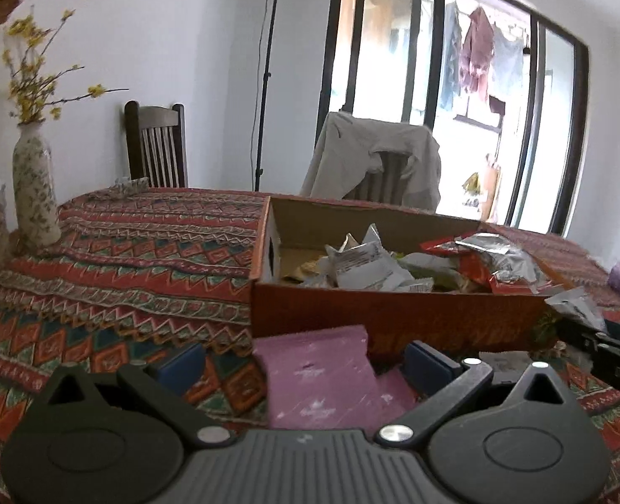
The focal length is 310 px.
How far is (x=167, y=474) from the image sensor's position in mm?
41

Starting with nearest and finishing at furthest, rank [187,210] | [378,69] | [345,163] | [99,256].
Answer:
1. [99,256]
2. [187,210]
3. [345,163]
4. [378,69]

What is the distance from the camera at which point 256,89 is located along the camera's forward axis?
1.703 meters

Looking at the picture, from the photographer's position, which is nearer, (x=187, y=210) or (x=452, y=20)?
(x=187, y=210)

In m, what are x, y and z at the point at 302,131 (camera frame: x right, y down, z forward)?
(-0.047, -0.752, 1.862)

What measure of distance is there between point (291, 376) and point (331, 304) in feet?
0.192

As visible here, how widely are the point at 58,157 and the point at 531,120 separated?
9.095ft

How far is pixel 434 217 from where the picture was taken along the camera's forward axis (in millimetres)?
424

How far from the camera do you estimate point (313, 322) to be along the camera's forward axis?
210 mm

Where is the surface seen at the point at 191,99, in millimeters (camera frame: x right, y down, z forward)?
(-519, -679, 1202)

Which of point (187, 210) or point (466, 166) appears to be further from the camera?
point (466, 166)

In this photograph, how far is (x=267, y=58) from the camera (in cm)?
149.9

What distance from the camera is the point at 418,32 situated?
1688 millimetres

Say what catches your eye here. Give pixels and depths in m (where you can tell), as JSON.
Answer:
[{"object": "beige jacket", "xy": [376, 164], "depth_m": 1.201}, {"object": "pink packet", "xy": [321, 377], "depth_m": 0.164}, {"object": "flowered vase", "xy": [34, 184]}, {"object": "orange cardboard box", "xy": [393, 314], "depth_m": 0.211}]

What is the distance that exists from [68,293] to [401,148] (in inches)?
46.94

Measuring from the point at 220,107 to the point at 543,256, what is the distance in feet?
5.711

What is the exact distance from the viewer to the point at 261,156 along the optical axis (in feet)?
6.037

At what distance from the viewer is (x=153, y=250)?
0.377 m
